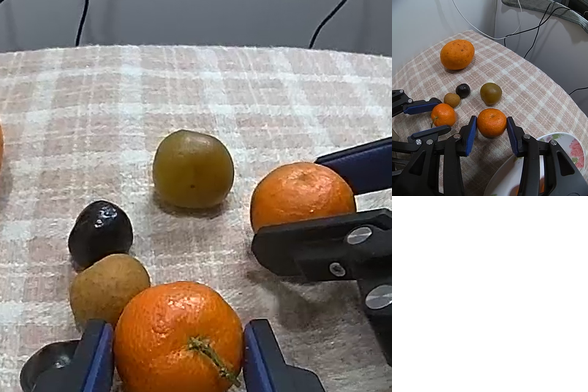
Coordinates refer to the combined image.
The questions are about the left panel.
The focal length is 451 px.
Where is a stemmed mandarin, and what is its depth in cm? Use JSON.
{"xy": [174, 341], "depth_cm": 10.9}
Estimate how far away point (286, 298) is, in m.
0.160
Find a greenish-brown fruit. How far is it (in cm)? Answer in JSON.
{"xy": [192, 170], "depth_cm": 17.0}
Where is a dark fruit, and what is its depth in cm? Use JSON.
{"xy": [98, 232], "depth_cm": 15.2}
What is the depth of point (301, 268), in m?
0.131
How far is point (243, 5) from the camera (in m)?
0.427
